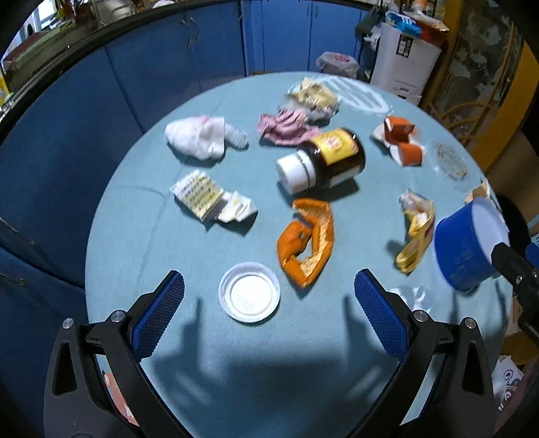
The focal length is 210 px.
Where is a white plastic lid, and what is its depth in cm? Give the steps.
Pixel: (249, 292)
Endpoints: (218, 293), (280, 293)
Size in the image = 280 - 218 = 62 px
Physical size ≈ 4.3 cm
Distance from the camera = focal length × physical size / size in the image = 210 × 4.3 / 62 = 14.6 cm
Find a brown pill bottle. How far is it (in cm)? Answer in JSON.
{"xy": [322, 161], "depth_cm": 14.5}
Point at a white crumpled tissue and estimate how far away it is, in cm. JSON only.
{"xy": [199, 136], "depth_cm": 17.8}
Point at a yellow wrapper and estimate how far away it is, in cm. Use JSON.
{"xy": [416, 232], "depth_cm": 11.6}
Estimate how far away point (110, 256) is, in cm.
15.1
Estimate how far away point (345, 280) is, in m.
0.141
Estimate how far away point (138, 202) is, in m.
0.178
